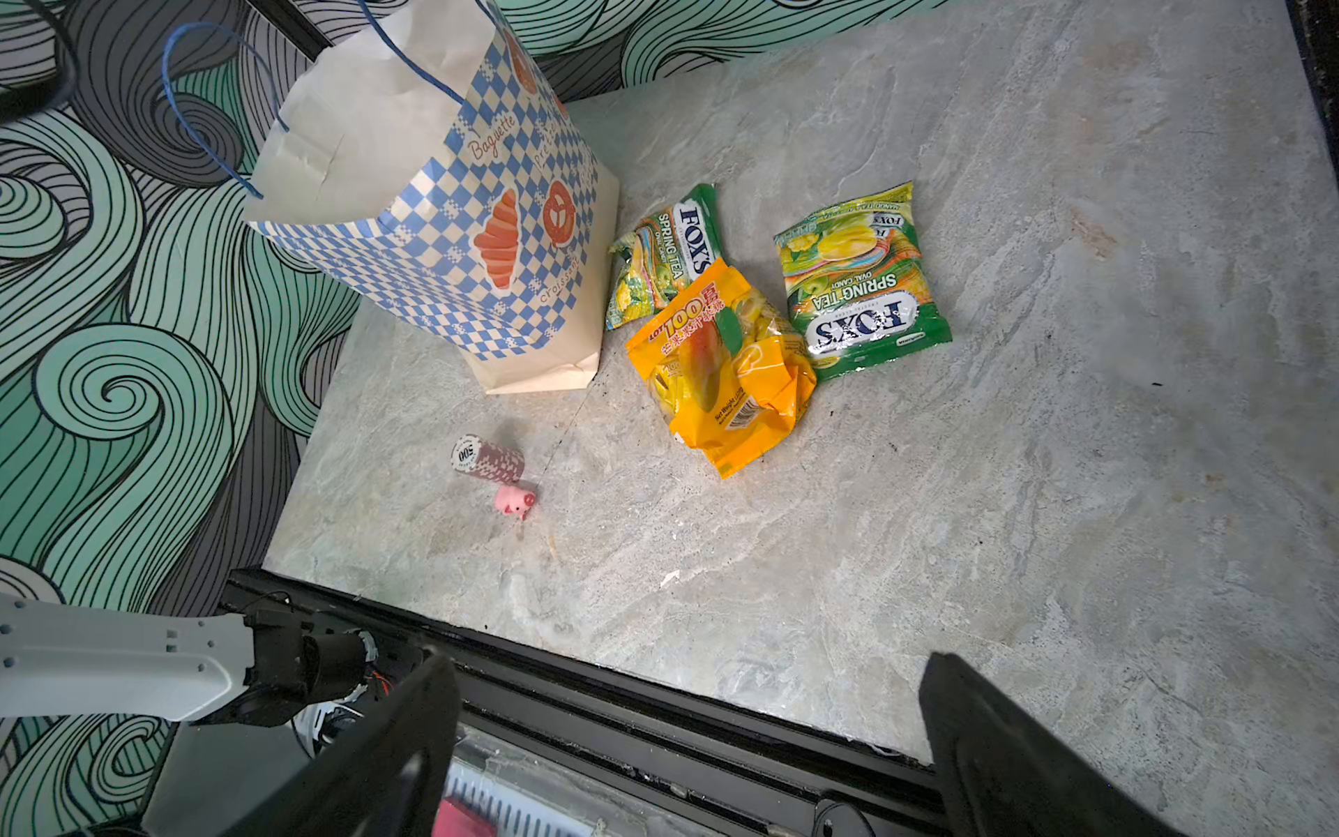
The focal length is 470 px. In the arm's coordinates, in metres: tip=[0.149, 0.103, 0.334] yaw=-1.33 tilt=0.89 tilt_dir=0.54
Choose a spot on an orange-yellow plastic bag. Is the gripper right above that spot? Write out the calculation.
Orange-yellow plastic bag: pixel (731, 363)
Going straight down, the gripper lands at: (825, 623)
Gap right in the image ≈ -0.053 m
Gap up in the image ≈ 0.200 m
Image right, in the arm's axes = (cos(yaw), sin(yaw)) = (cos(-1.33), sin(-1.33)) = (0.238, -0.971)
Image up, in the arm's axes = (-sin(yaw), cos(yaw)) = (0.971, 0.238)
Move = gap right × image right + gap up × image up = -0.053 × (0.238, -0.971) + 0.200 × (0.971, 0.238) = (0.182, 0.099) m
Target = tip + move = (0.149, 0.103) + (0.182, 0.099) = (0.331, 0.202) m
Distance to move = √(0.182² + 0.099²) = 0.207 m
Lined up (within 0.02 m)? 0.207 ≥ 0.02, so no
